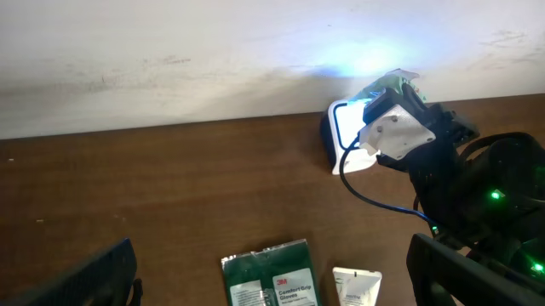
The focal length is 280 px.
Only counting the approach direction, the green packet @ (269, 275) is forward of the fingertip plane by 236 mm.
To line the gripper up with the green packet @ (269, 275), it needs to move 8 mm to the left.
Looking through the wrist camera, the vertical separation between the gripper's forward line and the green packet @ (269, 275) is 293 mm down.
